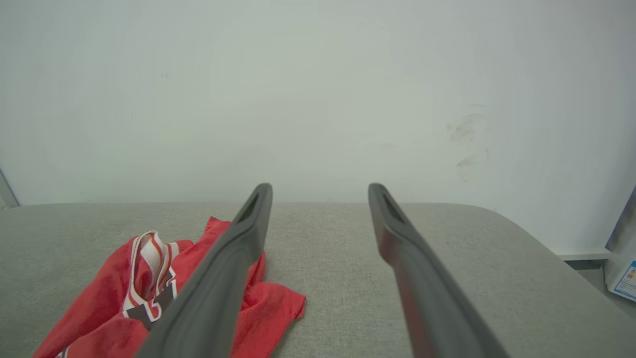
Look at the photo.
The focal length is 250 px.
From the viewpoint of this photo, point (203, 336) is 0.054 metres away.
As far as I can tell, point (390, 126) is 0.599 metres from the camera.
Looking at point (68, 197) and point (287, 287), what sits nearer the lens is point (287, 287).
Point (84, 28) is at a depth of 0.552 metres.
